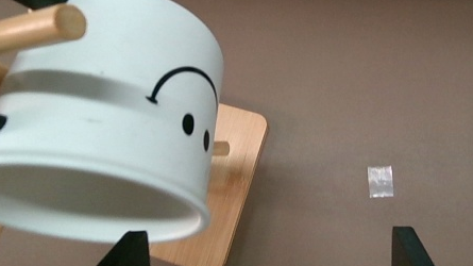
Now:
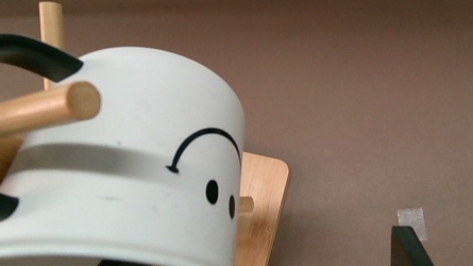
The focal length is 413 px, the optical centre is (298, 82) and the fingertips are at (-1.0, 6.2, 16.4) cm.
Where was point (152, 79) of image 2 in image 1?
[135, 16]
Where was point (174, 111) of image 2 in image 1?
[155, 48]
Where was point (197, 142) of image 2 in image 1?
[175, 77]
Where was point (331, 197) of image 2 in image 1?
[305, 152]
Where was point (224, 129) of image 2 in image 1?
[203, 69]
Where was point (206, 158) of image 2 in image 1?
[184, 93]
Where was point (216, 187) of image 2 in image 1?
[192, 121]
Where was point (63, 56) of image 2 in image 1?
out of view
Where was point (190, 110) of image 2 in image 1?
[171, 48]
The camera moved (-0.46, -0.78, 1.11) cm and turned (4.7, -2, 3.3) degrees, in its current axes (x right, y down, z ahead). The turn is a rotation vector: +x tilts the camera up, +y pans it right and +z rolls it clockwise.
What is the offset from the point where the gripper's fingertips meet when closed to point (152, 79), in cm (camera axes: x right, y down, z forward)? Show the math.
In image 1: (135, 16)
Lens distortion: small
With the camera's turn undone = (135, 16) rotated by (-4.7, 2, -3.3) degrees = (150, 60)
Shift in y = 60 - 79 = -19 px
Pixels from centre = 60 - 82 = -22 px
Depth = (focal length · move down - pixels from centre · move ahead) / shift = (413 · (-0.78) - (-22) · 1.11) / (-19) = (-322.14 - (-24.42)) / (-19) = -297.72 / (-19) = 15.7 cm
Right of the camera = (x - centre x) · depth / focal length = (152 - 298) · 15.7 / 413 = -5.6 cm
Down from the camera = (y - centre y) · depth / focal length = (79 - 82) · 15.7 / 413 = -0.1 cm
Offset = (right, down, depth) - fingertips = (-5.6, -0.1, 15.7) - (-1.0, 6.2, 16.4) = (-4.6, -6.3, -0.7) cm
Between the fingers? no
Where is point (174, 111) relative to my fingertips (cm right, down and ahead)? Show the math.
In image 1: (155, 48)
Lens distortion: small
With the camera's turn undone = (155, 48) rotated by (-4.7, 2, -3.3) degrees = (171, 90)
Shift in y = 90 - 111 = -21 px
Pixels from centre = 90 - 82 = 8 px
Depth = (focal length · move down - pixels from centre · move ahead) / shift = (413 · (-0.78) - 8 · 1.11) / (-21) = (-322.14 - 8.88) / (-21) = -331.02 / (-21) = 15.8 cm
Right of the camera = (x - centre x) · depth / focal length = (174 - 298) · 15.8 / 413 = -4.7 cm
Down from the camera = (y - centre y) · depth / focal length = (111 - 82) · 15.8 / 413 = 1.1 cm
Offset = (right, down, depth) - fingertips = (-4.7, 1.1, 15.8) - (-1.0, 6.2, 16.4) = (-3.7, -5.1, -0.6) cm
Between the fingers? no
